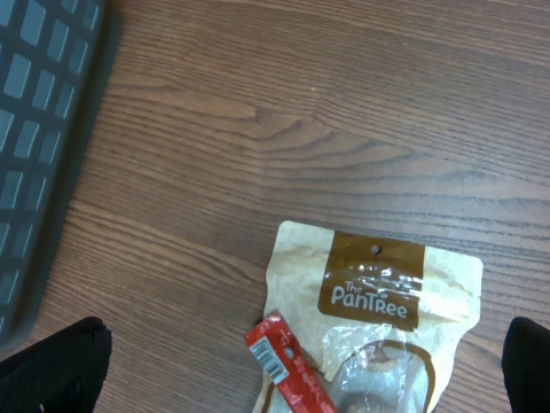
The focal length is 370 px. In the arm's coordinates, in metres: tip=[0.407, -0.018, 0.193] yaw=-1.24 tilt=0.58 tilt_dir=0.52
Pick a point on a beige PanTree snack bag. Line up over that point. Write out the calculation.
Beige PanTree snack bag: pixel (374, 297)
Spot straight below the gripper: (330, 281)
Gap right in the image ≈ 0.032 m
Gap up in the image ≈ -0.011 m
Image right, in the arm's axes = (cos(yaw), sin(yaw)) = (cos(-1.24), sin(-1.24)) = (0.325, -0.946)
Image up, in the arm's axes = (-sin(yaw), cos(yaw)) = (0.946, 0.325)
Move = gap right × image right + gap up × image up = 0.032 × (0.325, -0.946) + (-0.011) × (0.946, 0.325) = (0.000, -0.034) m
New position = tip + move = (0.407, -0.018) + (0.000, -0.034) = (0.407, -0.052) m
Distance to move = √(0.000² + (-0.034)²) = 0.034 m
Already lined up (within 0.02 m)? 0.034 ≥ 0.02, so no
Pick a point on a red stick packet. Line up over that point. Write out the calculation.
Red stick packet: pixel (272, 343)
Spot straight below the gripper: (330, 281)
Gap right in the image ≈ -0.043 m
Gap up in the image ≈ -0.046 m
Image right, in the arm's axes = (cos(yaw), sin(yaw)) = (cos(-1.24), sin(-1.24)) = (0.325, -0.946)
Image up, in the arm's axes = (-sin(yaw), cos(yaw)) = (0.946, 0.325)
Move = gap right × image right + gap up × image up = -0.043 × (0.325, -0.946) + (-0.046) × (0.946, 0.325) = (-0.057, 0.026) m
New position = tip + move = (0.407, -0.018) + (-0.057, 0.026) = (0.350, 0.008) m
Distance to move = √((-0.057)² + 0.026²) = 0.063 m
Already lined up (within 0.02 m)? 0.063 ≥ 0.02, so no
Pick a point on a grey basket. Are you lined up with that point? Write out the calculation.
Grey basket: pixel (22, 51)
Spot straight below the gripper: (330, 281)
Gap right in the image ≈ -0.192 m
Gap up in the image ≈ 0.146 m
Image right, in the arm's axes = (cos(yaw), sin(yaw)) = (cos(-1.24), sin(-1.24)) = (0.325, -0.946)
Image up, in the arm's axes = (-sin(yaw), cos(yaw)) = (0.946, 0.325)
Move = gap right × image right + gap up × image up = -0.192 × (0.325, -0.946) + 0.146 × (0.946, 0.325) = (0.076, 0.229) m
New position = tip + move = (0.407, -0.018) + (0.076, 0.229) = (0.483, 0.211) m
Distance to move = √(0.076² + 0.229²) = 0.241 m
Lined up (within 0.02 m)? 0.241 ≥ 0.02, so no
